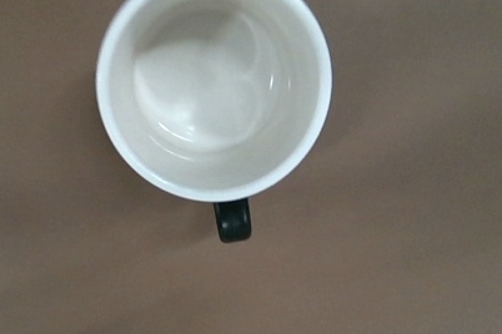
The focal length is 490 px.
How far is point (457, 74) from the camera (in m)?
0.268
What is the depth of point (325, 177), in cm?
28.3
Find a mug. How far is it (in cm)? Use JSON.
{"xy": [214, 70], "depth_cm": 26.4}
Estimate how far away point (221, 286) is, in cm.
30.0
